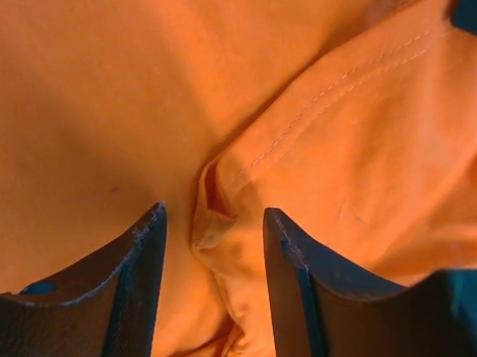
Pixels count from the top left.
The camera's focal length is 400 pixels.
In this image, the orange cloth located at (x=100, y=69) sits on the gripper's left.
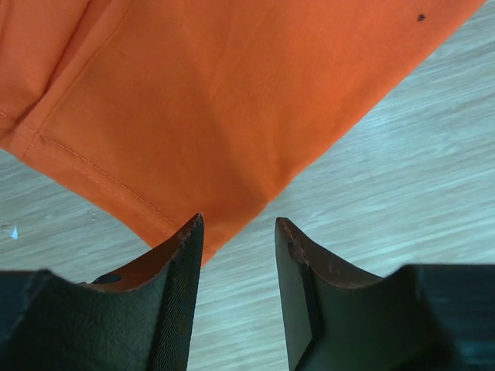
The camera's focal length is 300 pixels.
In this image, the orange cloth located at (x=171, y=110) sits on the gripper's left.
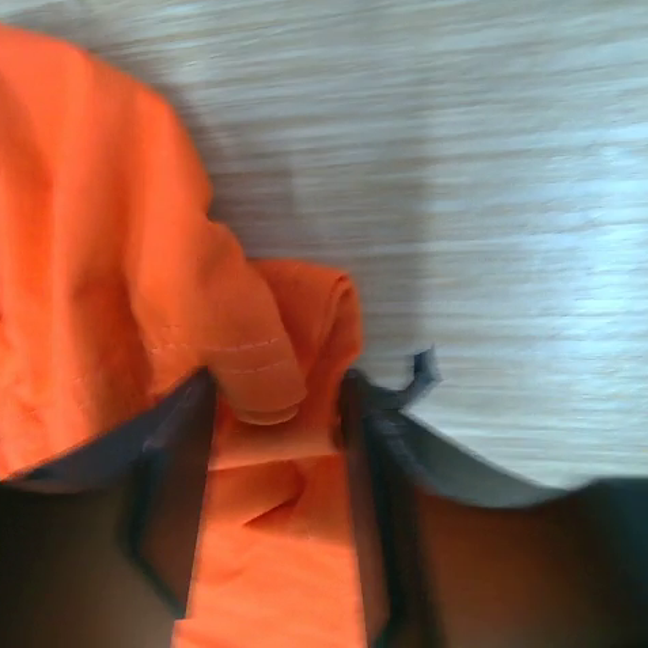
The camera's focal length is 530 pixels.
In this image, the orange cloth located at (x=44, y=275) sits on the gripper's left.
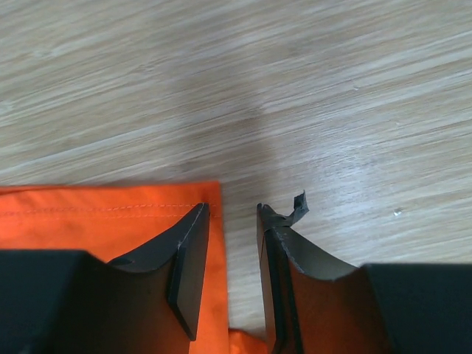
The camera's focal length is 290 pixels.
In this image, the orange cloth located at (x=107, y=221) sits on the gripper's left.
